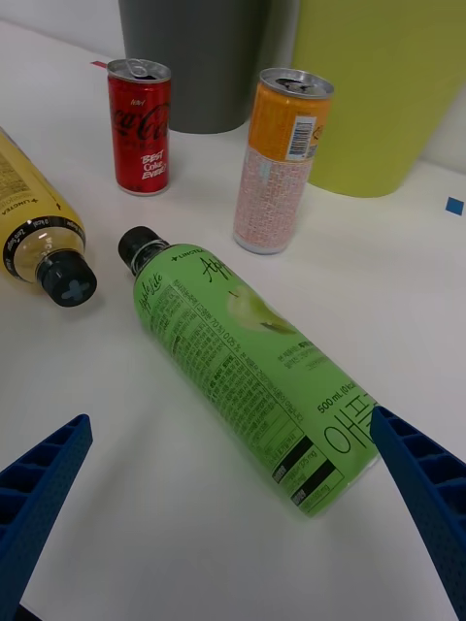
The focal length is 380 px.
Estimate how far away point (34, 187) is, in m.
0.25
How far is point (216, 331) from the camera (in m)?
0.20
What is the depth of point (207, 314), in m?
0.20
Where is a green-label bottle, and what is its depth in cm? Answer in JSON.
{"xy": [249, 375], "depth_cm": 18.4}
